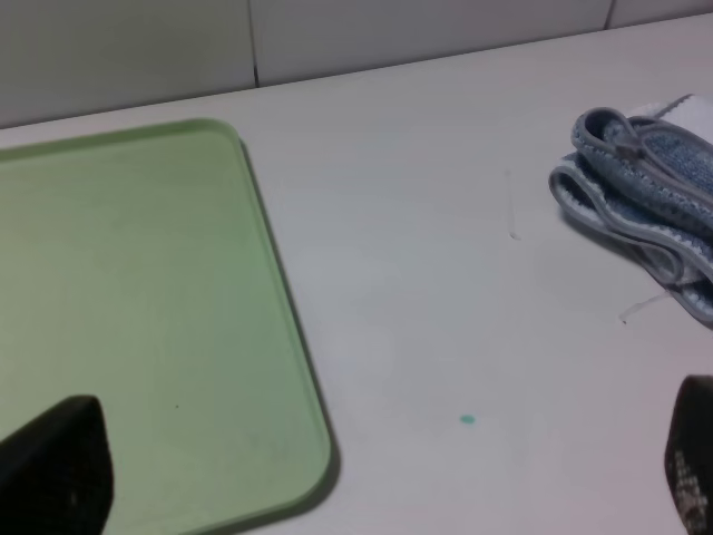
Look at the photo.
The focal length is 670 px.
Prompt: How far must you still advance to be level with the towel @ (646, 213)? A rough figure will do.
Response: Around 15 inches forward.

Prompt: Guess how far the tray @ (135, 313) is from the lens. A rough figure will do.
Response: 19 inches, roughly.

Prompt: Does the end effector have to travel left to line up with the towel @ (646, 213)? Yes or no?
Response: no

